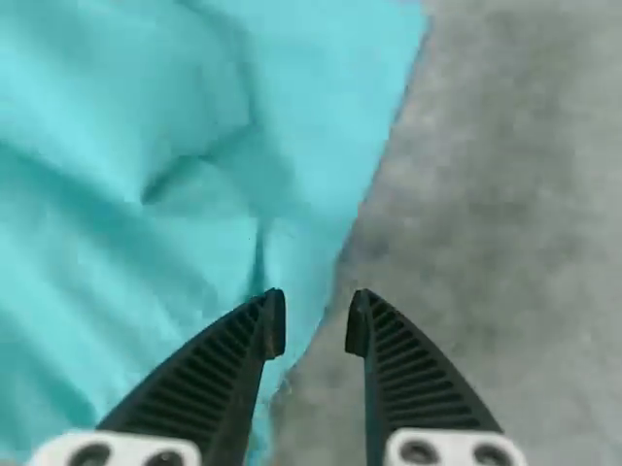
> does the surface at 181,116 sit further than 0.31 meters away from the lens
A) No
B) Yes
A
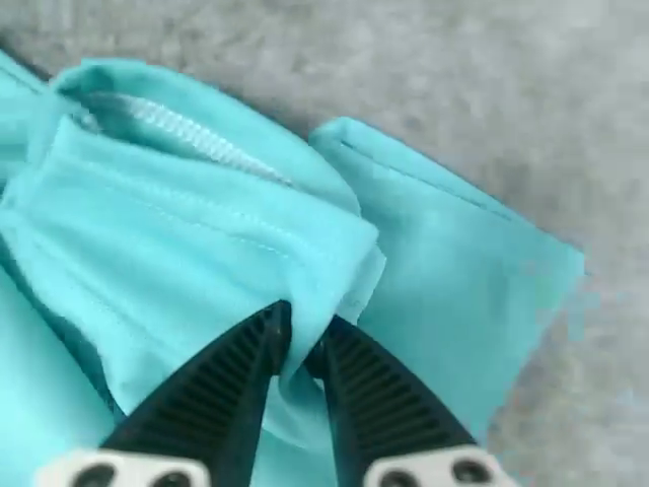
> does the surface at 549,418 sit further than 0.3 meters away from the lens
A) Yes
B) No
B
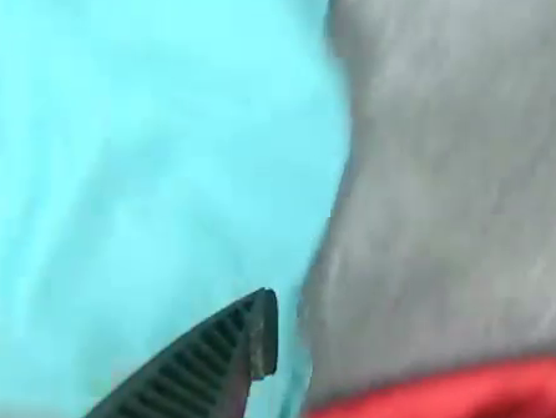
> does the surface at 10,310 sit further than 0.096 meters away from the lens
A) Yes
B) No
A
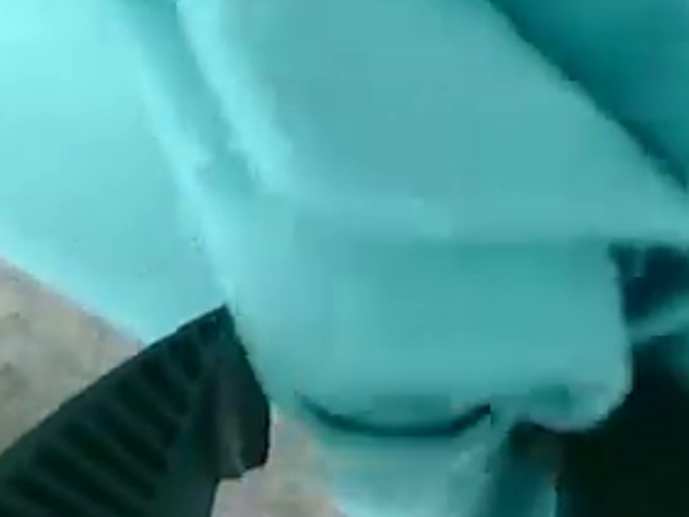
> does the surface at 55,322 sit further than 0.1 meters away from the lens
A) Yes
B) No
A
